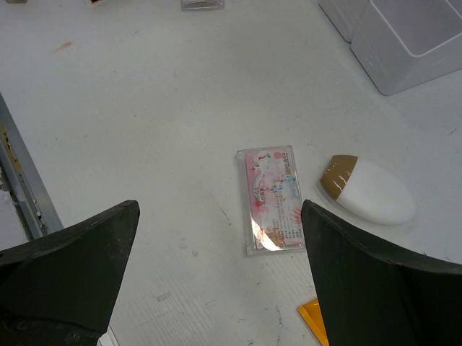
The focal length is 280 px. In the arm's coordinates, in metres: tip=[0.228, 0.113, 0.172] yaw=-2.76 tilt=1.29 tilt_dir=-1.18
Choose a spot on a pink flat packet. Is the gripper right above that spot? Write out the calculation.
Pink flat packet: at (271, 201)
Where the gripper would land: (229, 251)
Offset right in the picture ≈ 0.044 m
Offset up in the picture ≈ 0.050 m
Picture right, in the arm's axes = (cos(yaw), sin(yaw)) = (cos(-2.76), sin(-2.76)) = (-0.928, -0.372)
Picture up, in the arm's axes = (-sin(yaw), cos(yaw)) = (0.372, -0.928)
Move = offset right * picture right + offset up * picture up = 0.044 * (-0.928, -0.372) + 0.050 * (0.372, -0.928) = (-0.022, -0.063) m
Goal = tip + move = (0.228, 0.113) + (-0.022, -0.063) = (0.206, 0.050) m
Length of the move = sqrt((-0.022)^2 + (-0.063)^2) = 0.067 m
Lined up (within 0.02 m)? 0.067 >= 0.02, so no
